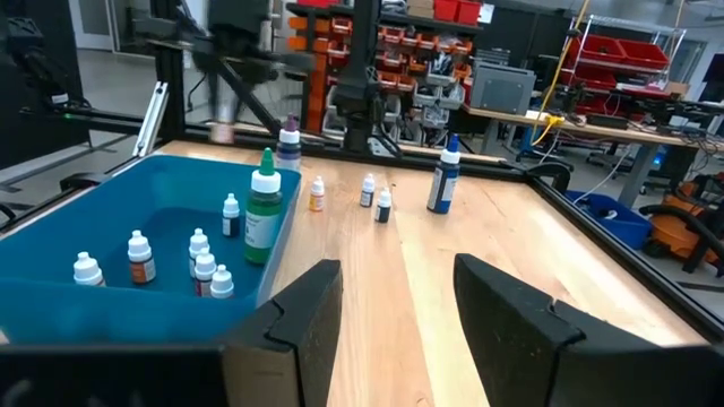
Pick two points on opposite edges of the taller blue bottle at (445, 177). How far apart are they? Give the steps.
Physical size ≈ 11.8 cm
Edge pixels: (437, 213), (455, 135)
Size in pixels = √((455 - 437)² + (213 - 135)²) = 80 px
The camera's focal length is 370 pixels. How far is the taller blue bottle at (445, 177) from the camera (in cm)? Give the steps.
Depth = focal length × physical size / size in pixels = 370 × 11.8 / 80 = 54.6 cm
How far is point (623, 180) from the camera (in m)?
3.507
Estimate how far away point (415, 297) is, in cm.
36.4
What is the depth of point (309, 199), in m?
0.540
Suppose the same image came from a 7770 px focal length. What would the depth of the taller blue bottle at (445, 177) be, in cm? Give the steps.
Depth = focal length × physical size / size in pixels = 7770 × 11.8 / 80 = 1146.1 cm
